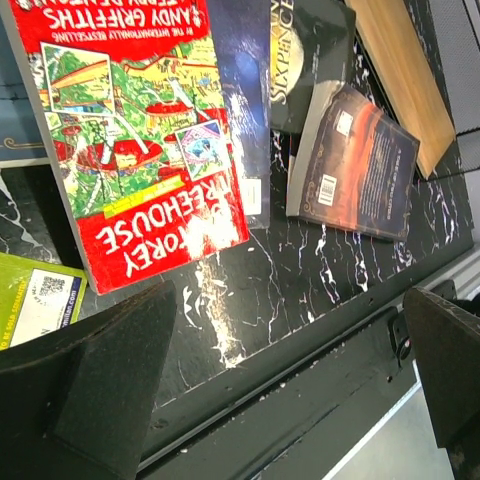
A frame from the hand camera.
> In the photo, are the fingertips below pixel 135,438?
No.
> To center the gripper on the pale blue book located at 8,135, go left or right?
Left for the pale blue book located at 8,135.
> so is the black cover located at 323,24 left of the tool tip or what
no
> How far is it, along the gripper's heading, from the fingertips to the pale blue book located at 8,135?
I'd say 0.119 metres.
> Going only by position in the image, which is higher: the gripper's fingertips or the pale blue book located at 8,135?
The pale blue book located at 8,135 is higher in the image.
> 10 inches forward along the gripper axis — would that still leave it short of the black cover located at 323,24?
yes
